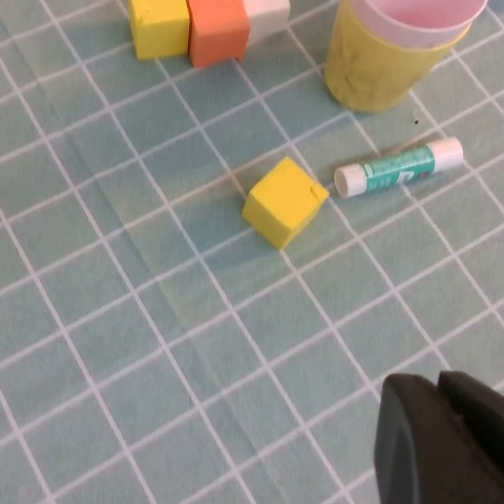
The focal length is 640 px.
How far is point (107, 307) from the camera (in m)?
0.388
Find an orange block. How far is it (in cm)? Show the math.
Position in the image: (221, 23)
Edges: (190, 33), (248, 32)
Span in pixels = √((248 - 190)² + (33 - 32)²) = 58 px
True span ≈ 3.9 cm
Distance = focal length × true span / span in pixels = 640 × 3.9 / 58 = 43.0 cm
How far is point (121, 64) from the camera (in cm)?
44.3
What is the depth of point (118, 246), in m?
0.401
